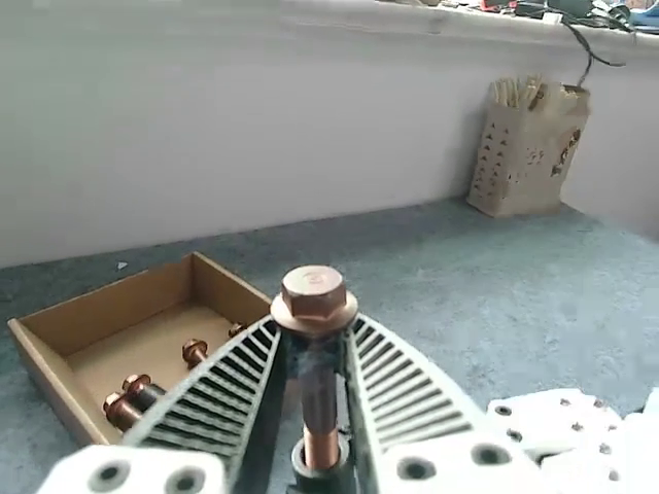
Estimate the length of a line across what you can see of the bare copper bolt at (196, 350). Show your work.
Physical size ≈ 2.0 cm
Endpoints: (183, 359), (206, 344)
Size in the image = √((206 − 183)² + (359 − 344)²) = 27 px
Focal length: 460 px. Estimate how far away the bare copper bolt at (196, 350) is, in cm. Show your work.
Depth = focal length × physical size / size in the image = 460 × 2.0 / 27 = 34.1 cm
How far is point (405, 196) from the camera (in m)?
0.669
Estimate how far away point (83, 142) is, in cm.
43.8
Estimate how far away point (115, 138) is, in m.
0.449
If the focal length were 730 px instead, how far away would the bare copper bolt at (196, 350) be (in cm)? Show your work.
Depth = focal length × physical size / size in the image = 730 × 2.0 / 27 = 54.1 cm
